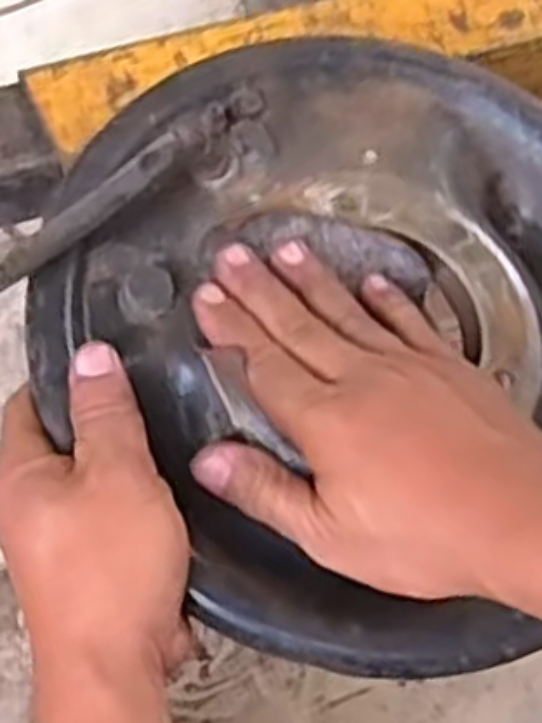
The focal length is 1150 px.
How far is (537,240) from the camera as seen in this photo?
0.525 meters

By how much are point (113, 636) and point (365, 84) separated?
0.270 meters

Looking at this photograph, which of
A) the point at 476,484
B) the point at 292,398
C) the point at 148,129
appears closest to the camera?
the point at 476,484

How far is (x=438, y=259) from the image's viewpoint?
498 mm

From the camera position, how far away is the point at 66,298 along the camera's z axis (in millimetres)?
448

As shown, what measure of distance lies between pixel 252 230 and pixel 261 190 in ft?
0.082

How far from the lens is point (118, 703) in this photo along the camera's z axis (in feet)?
1.168

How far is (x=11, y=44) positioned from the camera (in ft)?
2.848

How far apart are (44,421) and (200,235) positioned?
104mm

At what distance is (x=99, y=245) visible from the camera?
463 mm

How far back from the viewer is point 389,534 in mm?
392

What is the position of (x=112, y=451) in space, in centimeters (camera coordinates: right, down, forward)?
(-5.5, 3.1, 39.9)

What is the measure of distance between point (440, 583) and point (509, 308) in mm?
146

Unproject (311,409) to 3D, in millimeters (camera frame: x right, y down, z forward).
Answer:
(14, 17, 416)

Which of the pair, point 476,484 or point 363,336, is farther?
point 363,336

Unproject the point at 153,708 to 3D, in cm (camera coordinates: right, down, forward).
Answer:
(-3.7, 11.0, 36.7)

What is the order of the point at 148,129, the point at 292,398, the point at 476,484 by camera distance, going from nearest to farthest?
the point at 476,484 < the point at 292,398 < the point at 148,129

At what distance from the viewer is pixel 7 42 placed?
870 mm

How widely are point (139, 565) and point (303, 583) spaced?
73mm

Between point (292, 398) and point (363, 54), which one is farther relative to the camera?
point (363, 54)

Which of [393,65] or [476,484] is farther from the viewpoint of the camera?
[393,65]

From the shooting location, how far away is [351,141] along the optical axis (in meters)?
0.504
